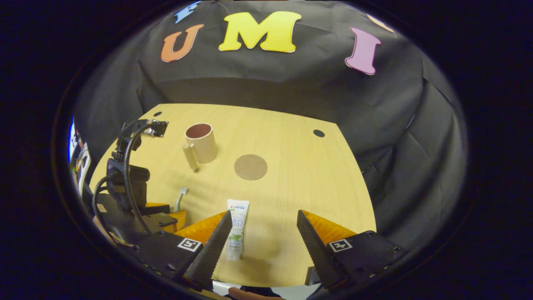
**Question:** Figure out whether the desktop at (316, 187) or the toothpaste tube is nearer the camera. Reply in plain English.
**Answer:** The toothpaste tube is in front.

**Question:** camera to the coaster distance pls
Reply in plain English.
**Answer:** The coaster sits about 14.9 inches away.

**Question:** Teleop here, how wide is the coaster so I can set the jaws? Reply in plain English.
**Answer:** roughly 3.7 inches

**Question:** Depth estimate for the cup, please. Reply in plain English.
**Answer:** Roughly 12.0 inches from the viewpoint.

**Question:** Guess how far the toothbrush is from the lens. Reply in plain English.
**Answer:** Estimated at 11.3 inches.

